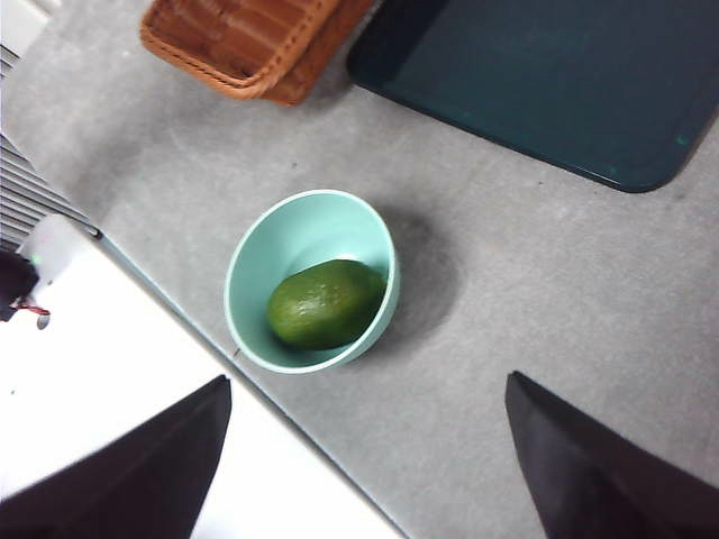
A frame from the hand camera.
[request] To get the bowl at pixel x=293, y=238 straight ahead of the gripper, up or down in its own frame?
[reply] down
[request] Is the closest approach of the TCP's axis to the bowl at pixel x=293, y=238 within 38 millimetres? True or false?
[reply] false
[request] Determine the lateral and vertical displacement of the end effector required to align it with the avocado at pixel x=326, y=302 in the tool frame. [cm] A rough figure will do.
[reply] 3 centimetres to the left, then 6 centimetres down
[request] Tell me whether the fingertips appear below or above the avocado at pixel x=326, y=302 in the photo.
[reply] below
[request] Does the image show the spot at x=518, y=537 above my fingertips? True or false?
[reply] false
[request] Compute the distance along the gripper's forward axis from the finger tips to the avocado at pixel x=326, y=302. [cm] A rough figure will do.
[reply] 18 centimetres
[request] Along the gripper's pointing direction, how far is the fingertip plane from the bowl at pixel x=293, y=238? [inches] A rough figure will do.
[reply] 10 inches
